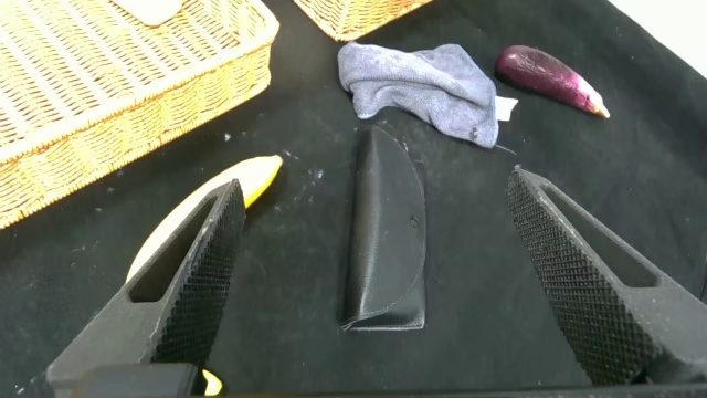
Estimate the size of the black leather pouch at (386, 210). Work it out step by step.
Real size ≈ 16.9 cm
Edge pixels: (383, 330), (389, 135)
Size in pixels = √((389 - 383)² + (330 - 135)²) = 195 px
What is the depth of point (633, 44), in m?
0.584
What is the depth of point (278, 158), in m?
0.310
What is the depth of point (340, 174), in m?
0.340
